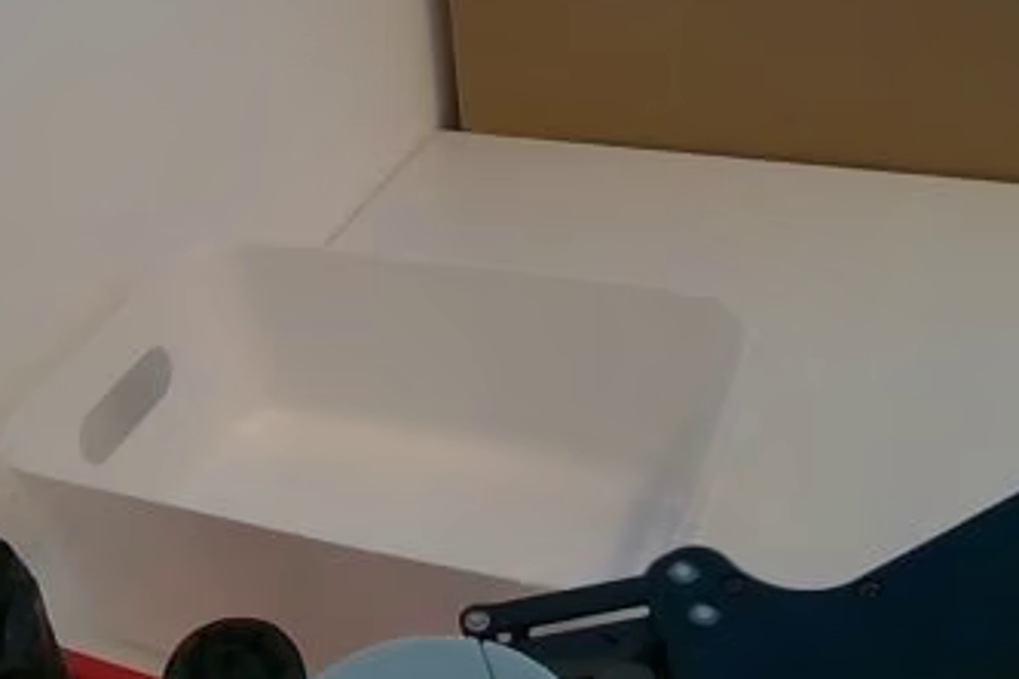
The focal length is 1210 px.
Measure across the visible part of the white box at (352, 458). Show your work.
Actual size ≈ 32.2 cm
Edges: (4, 439), (698, 478)
Size in pixels = √((698 - 4)² + (478 - 439)²) = 695 px
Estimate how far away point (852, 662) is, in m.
0.215
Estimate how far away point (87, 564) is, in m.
0.531
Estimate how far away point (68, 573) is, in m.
0.607
